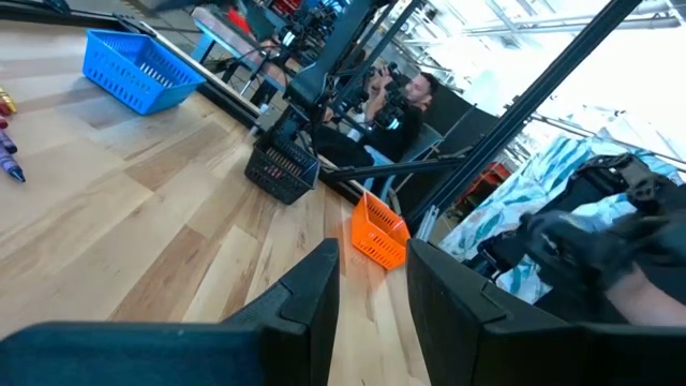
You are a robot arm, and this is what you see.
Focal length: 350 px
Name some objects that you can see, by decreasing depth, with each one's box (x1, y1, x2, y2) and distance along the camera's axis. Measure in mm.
blue chair: [363, 123, 444, 202]; 2154 mm
orange plastic basket: [352, 192, 409, 270]; 593 mm
blue plastic basket: [83, 30, 205, 115]; 437 mm

